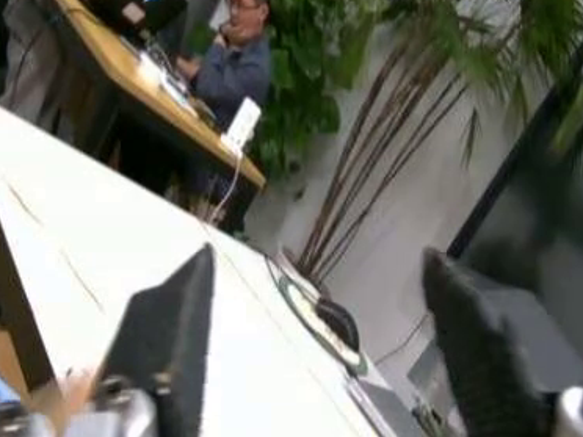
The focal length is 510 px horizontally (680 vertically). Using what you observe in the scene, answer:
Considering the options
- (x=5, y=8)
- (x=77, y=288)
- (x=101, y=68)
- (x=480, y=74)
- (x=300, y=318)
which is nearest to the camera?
(x=77, y=288)

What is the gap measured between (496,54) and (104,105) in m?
1.878

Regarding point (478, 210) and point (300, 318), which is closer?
point (300, 318)

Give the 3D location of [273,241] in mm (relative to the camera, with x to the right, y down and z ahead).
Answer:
(-124, 119, 3260)

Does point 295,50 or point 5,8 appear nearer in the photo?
point 5,8

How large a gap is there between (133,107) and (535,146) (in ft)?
6.024

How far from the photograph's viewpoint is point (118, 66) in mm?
1510

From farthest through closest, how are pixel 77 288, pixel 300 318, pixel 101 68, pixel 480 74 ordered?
pixel 480 74
pixel 101 68
pixel 300 318
pixel 77 288

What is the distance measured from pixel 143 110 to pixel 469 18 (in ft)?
5.933

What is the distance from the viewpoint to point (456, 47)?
2493 mm

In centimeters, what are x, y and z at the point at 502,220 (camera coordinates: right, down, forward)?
(98.5, 1.1, 243.9)

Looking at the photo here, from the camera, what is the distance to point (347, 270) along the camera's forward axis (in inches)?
115.79

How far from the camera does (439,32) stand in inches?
100.76

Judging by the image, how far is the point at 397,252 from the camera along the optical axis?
2807 mm

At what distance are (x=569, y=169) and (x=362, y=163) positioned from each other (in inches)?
38.04

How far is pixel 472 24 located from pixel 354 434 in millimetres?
2310

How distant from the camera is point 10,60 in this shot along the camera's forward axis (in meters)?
2.161

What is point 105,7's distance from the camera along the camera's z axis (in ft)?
6.113

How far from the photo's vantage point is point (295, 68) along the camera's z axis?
2.869 meters

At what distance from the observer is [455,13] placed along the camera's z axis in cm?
254.9

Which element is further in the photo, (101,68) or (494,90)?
(494,90)

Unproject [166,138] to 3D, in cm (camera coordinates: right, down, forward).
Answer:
(-40.8, -19.1, 165.3)

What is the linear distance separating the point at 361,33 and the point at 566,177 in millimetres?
1135
